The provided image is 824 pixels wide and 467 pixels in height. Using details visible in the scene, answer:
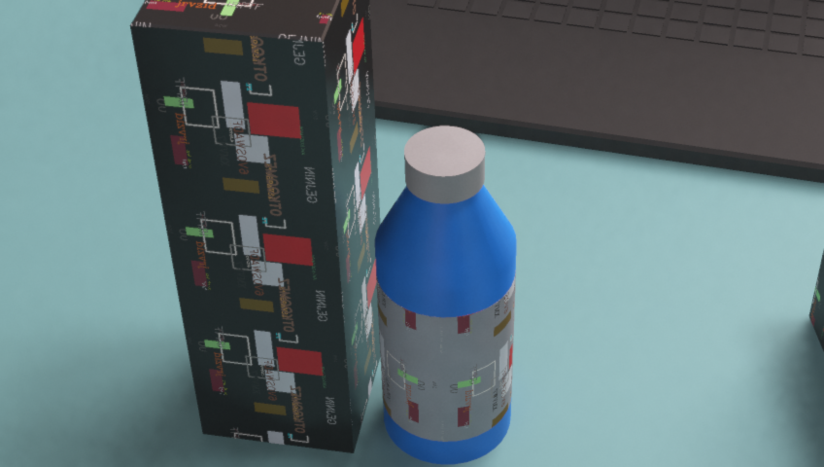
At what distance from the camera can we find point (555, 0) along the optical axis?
0.860 meters

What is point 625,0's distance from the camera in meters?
0.858

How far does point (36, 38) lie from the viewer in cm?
86.6

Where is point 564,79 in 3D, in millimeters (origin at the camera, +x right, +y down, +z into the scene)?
(83, -85, 803)

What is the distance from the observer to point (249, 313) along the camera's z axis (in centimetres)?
57.7

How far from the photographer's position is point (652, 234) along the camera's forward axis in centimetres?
72.3

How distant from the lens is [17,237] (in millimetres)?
732

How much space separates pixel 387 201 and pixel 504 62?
0.403ft

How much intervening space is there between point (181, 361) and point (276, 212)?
0.506 feet

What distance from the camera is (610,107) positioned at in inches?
30.80

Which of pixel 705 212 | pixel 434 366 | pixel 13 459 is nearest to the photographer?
pixel 434 366

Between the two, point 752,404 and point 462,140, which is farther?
point 752,404

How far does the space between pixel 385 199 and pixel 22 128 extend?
0.210m

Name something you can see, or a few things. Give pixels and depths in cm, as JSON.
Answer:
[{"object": "box", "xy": [269, 207], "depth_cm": 53.7}]

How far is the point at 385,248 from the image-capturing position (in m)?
0.561

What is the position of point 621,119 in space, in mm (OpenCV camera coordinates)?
(111, -60, 774)

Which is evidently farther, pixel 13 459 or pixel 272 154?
pixel 13 459

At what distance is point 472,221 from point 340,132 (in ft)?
0.200
